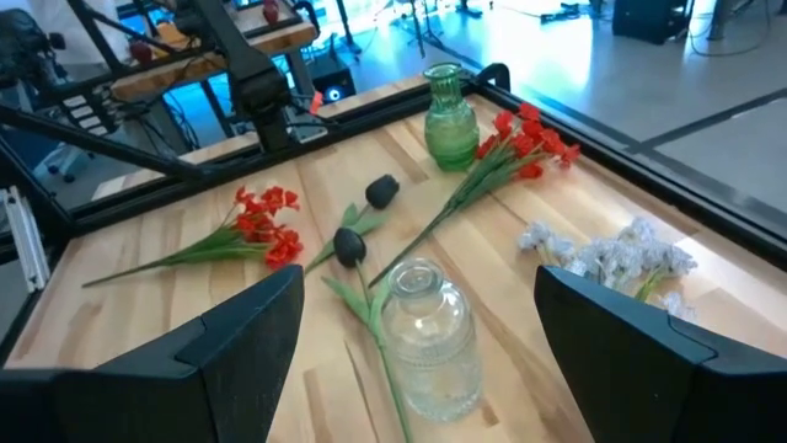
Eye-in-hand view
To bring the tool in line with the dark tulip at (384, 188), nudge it left.
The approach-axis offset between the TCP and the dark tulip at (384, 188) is 0.39 metres.
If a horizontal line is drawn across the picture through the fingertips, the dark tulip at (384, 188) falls above it.
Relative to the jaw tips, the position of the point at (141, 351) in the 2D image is lower.
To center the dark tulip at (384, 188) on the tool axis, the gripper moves 0.02 metres left and 0.09 metres down.
